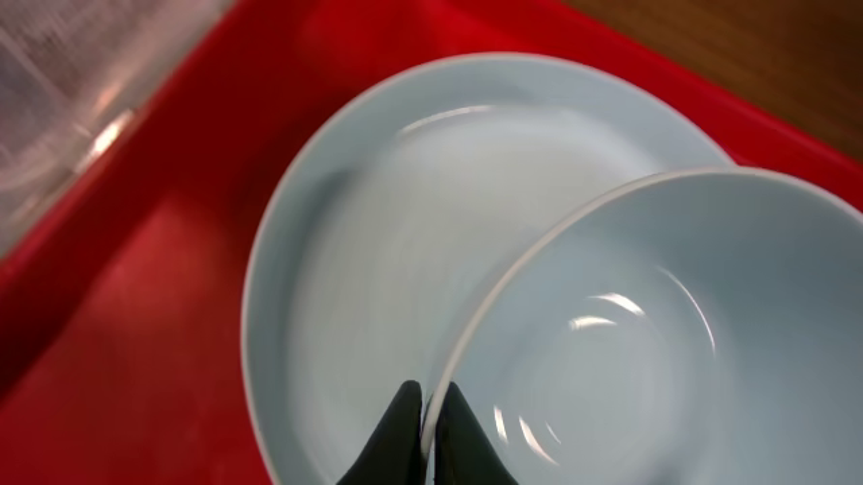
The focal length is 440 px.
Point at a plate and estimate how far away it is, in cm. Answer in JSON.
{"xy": [490, 139], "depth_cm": 16.5}
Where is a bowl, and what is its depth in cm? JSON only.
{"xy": [654, 365], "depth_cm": 14.2}
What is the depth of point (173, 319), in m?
0.13
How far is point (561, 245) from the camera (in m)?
0.15
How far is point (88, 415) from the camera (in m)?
0.12
